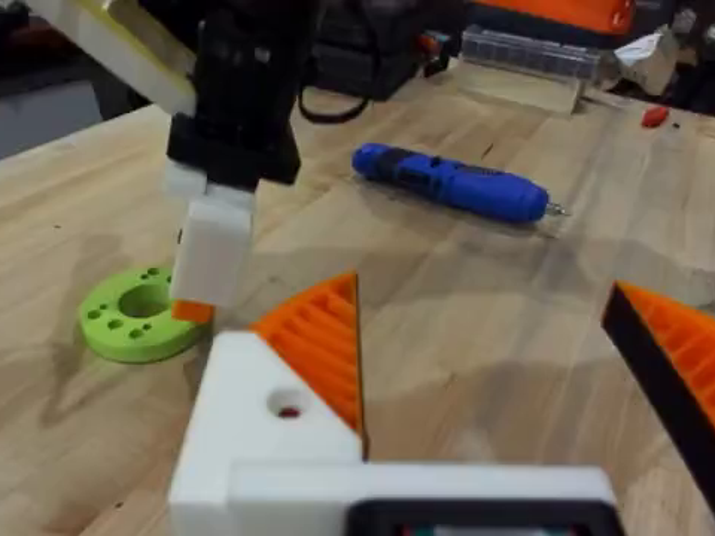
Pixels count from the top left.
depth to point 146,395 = 34.8 centimetres
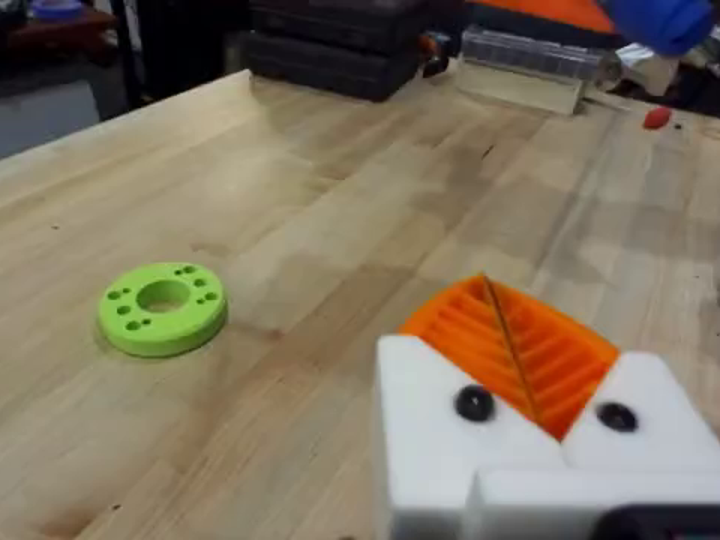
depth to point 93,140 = 63.7 centimetres
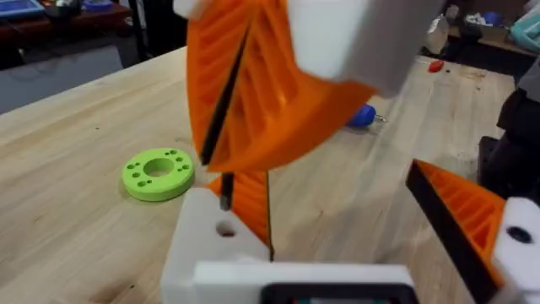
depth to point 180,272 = 10.0 centimetres
